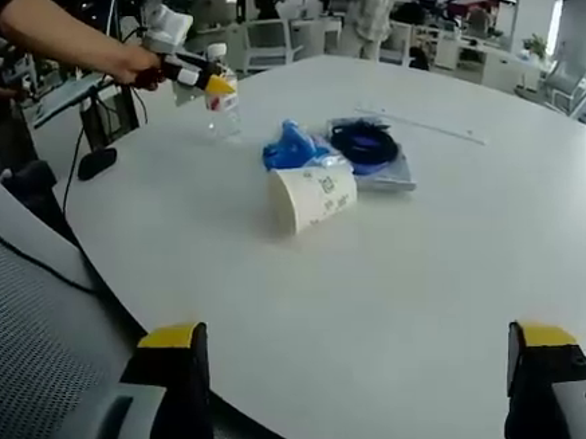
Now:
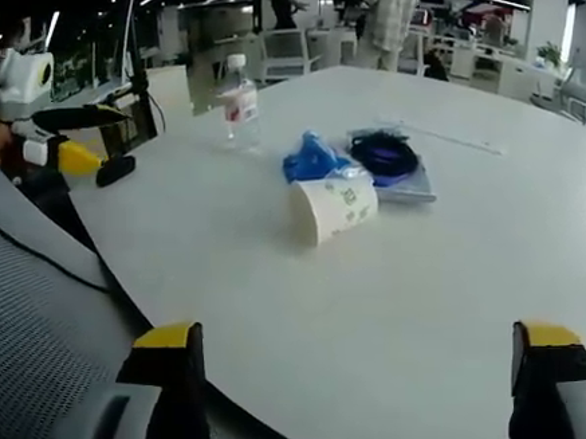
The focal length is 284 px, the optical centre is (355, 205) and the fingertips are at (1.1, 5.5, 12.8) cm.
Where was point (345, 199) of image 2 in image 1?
[324, 187]
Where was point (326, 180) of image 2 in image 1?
[304, 169]
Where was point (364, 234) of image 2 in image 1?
[344, 222]
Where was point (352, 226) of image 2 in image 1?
[330, 214]
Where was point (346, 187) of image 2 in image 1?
[325, 175]
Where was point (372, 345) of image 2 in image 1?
[354, 336]
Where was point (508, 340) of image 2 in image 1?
[503, 339]
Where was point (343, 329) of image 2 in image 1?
[325, 319]
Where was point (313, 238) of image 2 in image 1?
[291, 227]
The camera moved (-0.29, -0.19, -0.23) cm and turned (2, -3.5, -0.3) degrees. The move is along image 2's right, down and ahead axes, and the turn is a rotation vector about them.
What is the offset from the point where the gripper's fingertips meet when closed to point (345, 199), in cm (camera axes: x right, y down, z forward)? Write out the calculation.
In image 1: (324, 187)
Lens distortion: small
Without the rotation = (324, 187) rotated by (-2, 3.5, 0.3) degrees = (342, 197)
Parallax in x = 342 - 345 = -3 px, too small to triangulate
Depth ≈ 30.2 cm
Right of the camera = (x - centre x) × depth / focal length = (345 - 355) × 30.2 / 284 = -1.1 cm
Down from the camera = (y - centre y) × depth / focal length = (199 - 205) × 30.2 / 284 = -0.6 cm
Offset = (right, down, depth) - fingertips = (-1.1, -0.6, 30.2) - (1.1, 5.5, 12.8) = (-2.2, -6.1, 17.4) cm
Would the fingertips close on that exact spot? no
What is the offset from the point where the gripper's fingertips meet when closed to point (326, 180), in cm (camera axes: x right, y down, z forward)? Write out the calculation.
In image 1: (304, 169)
Lens distortion: small
Without the rotation = (304, 169) rotated by (-2, 3.5, 0.3) degrees = (322, 179)
Parallax in x = 322 - 326 = -4 px, too small to triangulate
Depth ≈ 31.2 cm
Right of the camera = (x - centre x) × depth / focal length = (326 - 355) × 31.2 / 284 = -3.2 cm
Down from the camera = (y - centre y) × depth / focal length = (180 - 205) × 31.2 / 284 = -2.7 cm
Offset = (right, down, depth) - fingertips = (-3.2, -2.7, 31.2) - (1.1, 5.5, 12.8) = (-4.3, -8.2, 18.4) cm
Would the fingertips close on that exact spot? no
